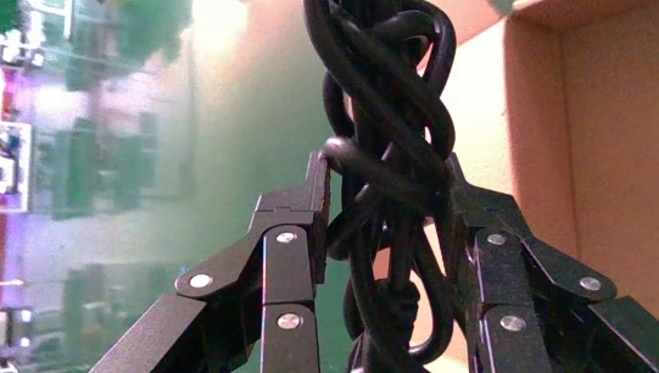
depth of point x=519, y=94: 32 cm.
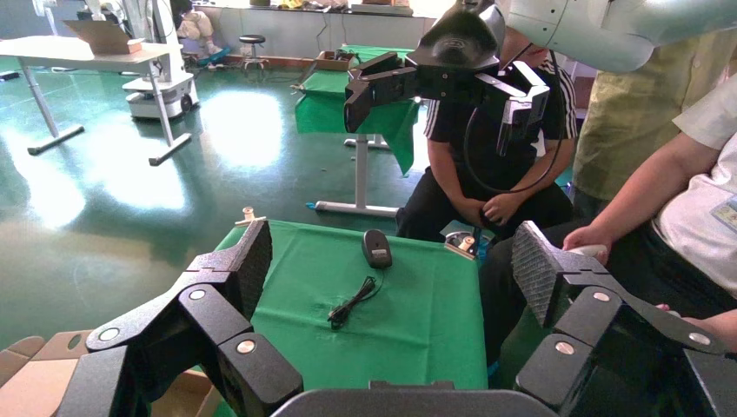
depth of the black mouse @ x=375, y=248: 85 cm.
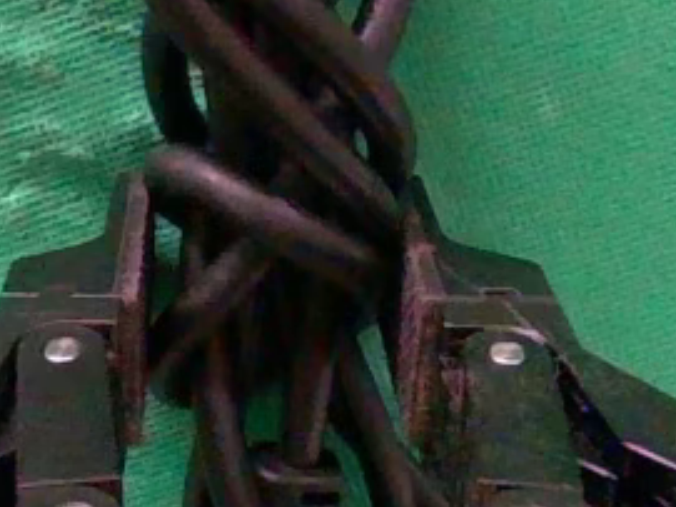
depth of point x=248, y=6: 13 cm.
